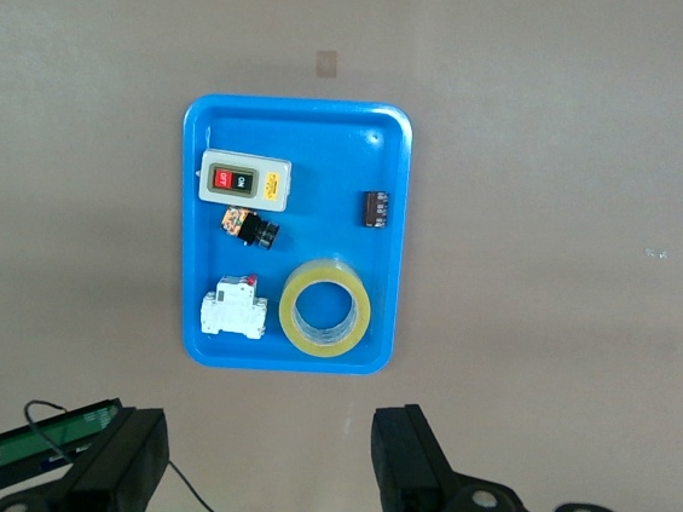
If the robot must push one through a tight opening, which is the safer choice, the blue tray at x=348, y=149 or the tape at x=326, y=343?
the tape
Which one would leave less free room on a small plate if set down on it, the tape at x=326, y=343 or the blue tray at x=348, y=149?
the blue tray
